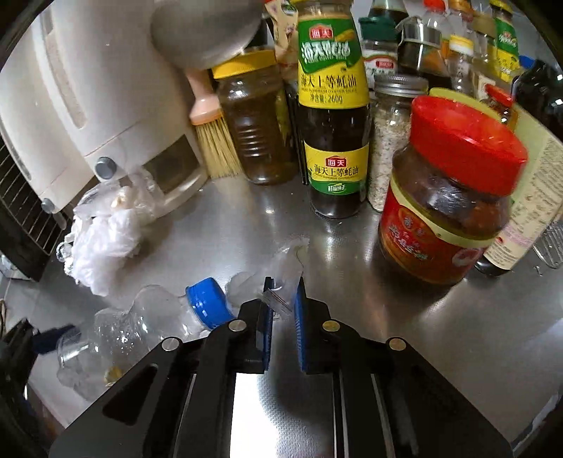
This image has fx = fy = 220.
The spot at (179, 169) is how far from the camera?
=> About 23.3 centimeters.
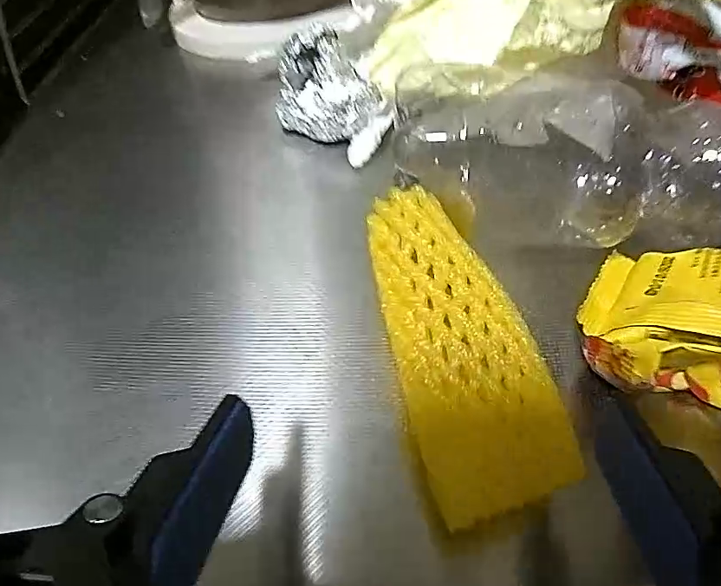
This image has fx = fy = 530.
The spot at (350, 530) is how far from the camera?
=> About 13.8 centimeters.
